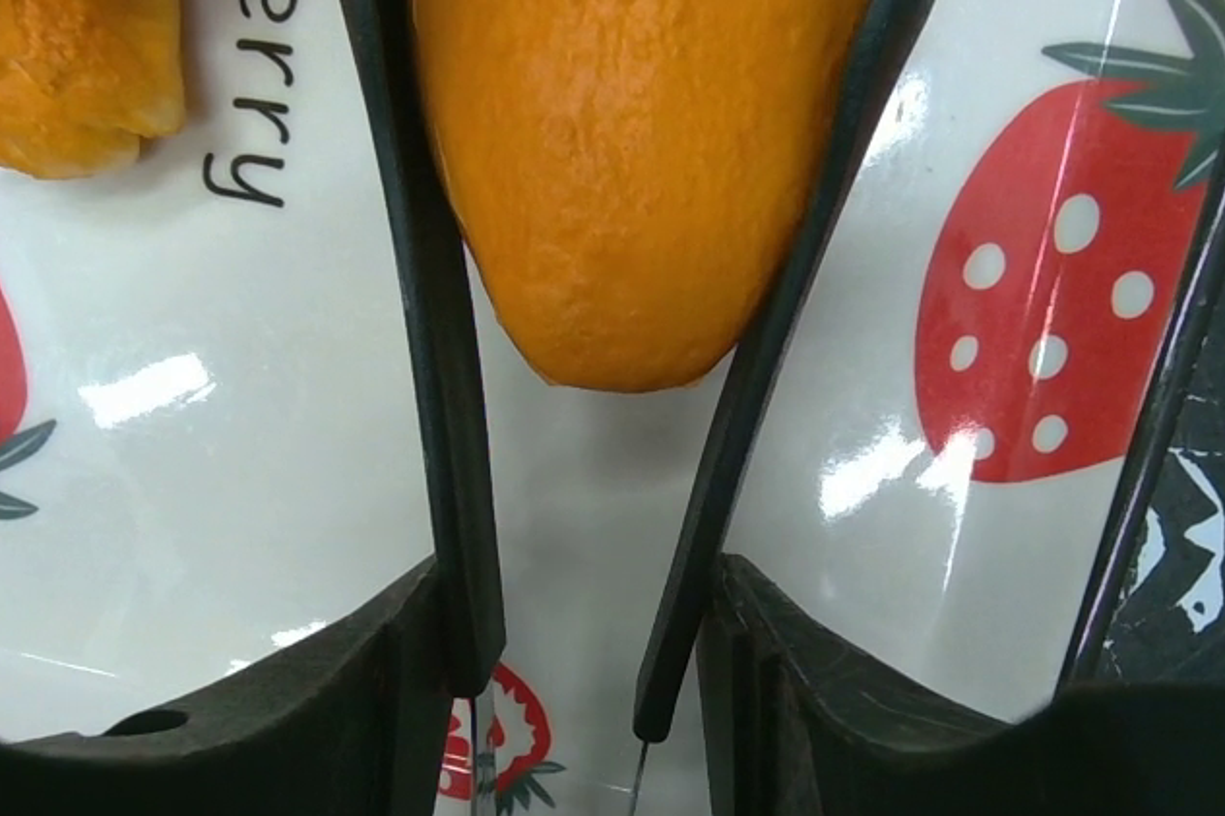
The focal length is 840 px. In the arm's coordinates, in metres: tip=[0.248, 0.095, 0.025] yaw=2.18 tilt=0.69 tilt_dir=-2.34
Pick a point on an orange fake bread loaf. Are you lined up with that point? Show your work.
Orange fake bread loaf: at (35, 76)
Going straight down, the gripper lands at: (592, 551)
Gap right in the image: about -0.077 m
Gap up in the image: about 0.078 m
Image right, in the arm's axes = (cos(yaw), sin(yaw)) = (cos(2.18), sin(2.18)) = (-0.572, 0.820)
Image up, in the arm's axes = (-sin(yaw), cos(yaw)) = (-0.820, -0.572)
Move = gap right * image right + gap up * image up = -0.077 * (-0.572, 0.820) + 0.078 * (-0.820, -0.572) = (-0.020, -0.108) m
Target = tip + move = (0.248, 0.095) + (-0.020, -0.108) = (0.228, -0.013) m
Distance to move = sqrt((-0.020)^2 + (-0.108)^2) = 0.110 m
Lined up (within 0.02 m)? 0.110 >= 0.02, so no
